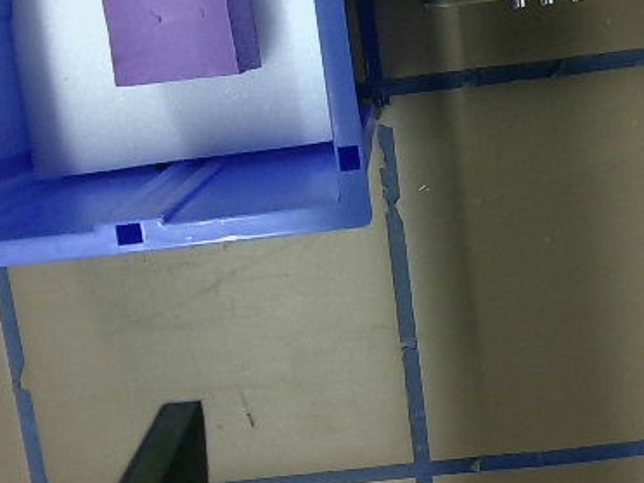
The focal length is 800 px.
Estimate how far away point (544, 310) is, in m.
0.480
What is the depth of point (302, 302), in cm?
48.4
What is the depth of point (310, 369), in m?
0.490
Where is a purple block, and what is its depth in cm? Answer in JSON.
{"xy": [179, 14], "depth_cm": 36.7}
